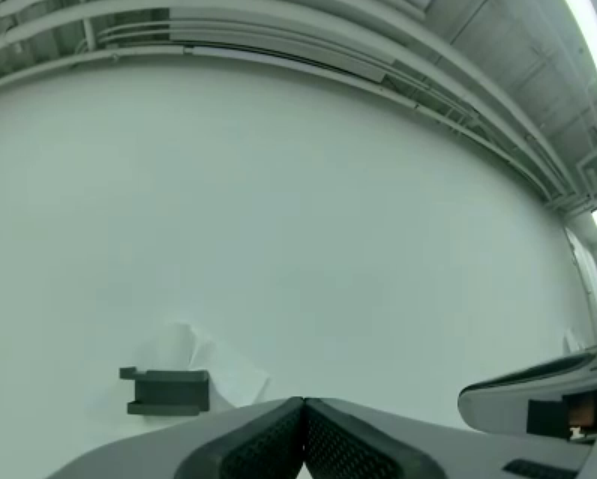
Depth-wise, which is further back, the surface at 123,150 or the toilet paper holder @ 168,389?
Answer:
The surface at 123,150
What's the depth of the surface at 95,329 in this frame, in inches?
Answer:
~15.8 inches
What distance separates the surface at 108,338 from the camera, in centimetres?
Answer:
~40.2 centimetres
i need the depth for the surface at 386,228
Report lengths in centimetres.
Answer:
~80.5 centimetres
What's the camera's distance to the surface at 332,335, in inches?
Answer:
~22.1 inches
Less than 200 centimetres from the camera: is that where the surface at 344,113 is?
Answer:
Yes
